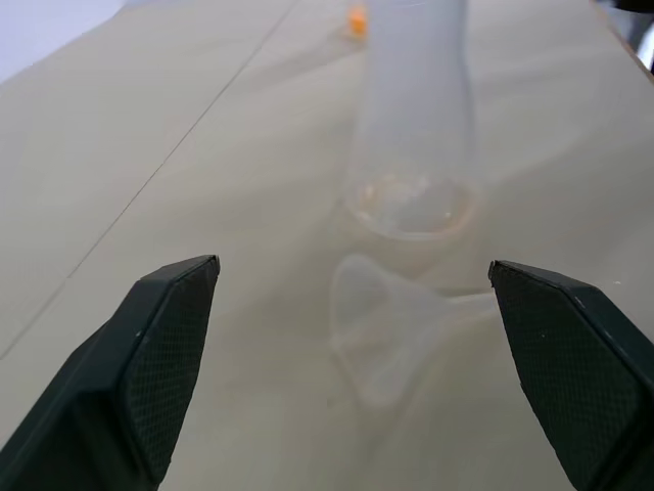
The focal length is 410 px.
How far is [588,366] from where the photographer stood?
6.5cm

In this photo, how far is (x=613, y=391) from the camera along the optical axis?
6.0 cm

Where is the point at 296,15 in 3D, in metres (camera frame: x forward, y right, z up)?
(0.514, -0.039, 0.298)

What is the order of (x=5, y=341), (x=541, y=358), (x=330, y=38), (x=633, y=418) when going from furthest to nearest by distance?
1. (x=330, y=38)
2. (x=5, y=341)
3. (x=541, y=358)
4. (x=633, y=418)

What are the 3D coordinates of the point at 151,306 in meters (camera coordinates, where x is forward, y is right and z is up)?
(0.067, -0.029, -0.010)

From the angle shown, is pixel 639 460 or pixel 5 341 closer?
pixel 639 460

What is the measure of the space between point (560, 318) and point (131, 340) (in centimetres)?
7.3

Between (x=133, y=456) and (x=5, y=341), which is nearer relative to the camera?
(x=133, y=456)

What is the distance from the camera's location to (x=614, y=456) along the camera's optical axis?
60 millimetres

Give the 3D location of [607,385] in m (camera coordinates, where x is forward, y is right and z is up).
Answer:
(0.062, 0.043, -0.021)

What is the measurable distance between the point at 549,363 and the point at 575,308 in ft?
0.04

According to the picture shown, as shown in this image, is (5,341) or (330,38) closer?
(5,341)

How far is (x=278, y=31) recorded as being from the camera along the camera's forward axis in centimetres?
49.0

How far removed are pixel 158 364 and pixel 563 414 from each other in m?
0.07

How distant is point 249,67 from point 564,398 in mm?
449

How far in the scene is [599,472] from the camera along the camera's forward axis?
63 mm

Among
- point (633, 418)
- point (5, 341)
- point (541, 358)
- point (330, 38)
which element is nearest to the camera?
point (633, 418)

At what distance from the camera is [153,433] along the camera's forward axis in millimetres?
64

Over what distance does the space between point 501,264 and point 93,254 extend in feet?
0.86

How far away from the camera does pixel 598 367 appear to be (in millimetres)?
63

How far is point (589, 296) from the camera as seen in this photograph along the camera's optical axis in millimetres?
70

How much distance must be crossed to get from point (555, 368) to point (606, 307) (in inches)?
0.58

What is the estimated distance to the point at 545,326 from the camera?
0.254ft
